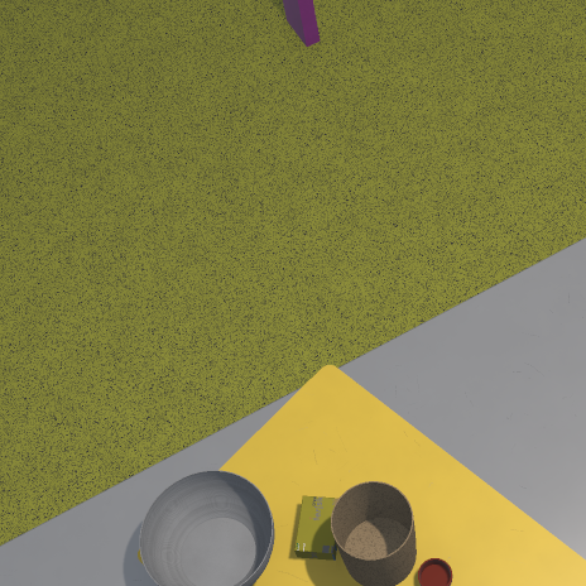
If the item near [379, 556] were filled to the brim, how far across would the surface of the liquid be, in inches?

~3 in

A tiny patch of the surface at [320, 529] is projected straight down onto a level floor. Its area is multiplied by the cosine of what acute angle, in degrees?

~0 deg

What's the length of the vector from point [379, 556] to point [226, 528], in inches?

~6 in

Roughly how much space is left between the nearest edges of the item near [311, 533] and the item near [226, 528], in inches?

~1 in

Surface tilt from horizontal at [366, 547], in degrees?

~0 deg

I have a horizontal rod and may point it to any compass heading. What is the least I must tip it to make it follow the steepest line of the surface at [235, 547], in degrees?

~0 deg

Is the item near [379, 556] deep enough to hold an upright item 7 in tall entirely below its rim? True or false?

false

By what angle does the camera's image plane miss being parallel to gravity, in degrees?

~56 deg

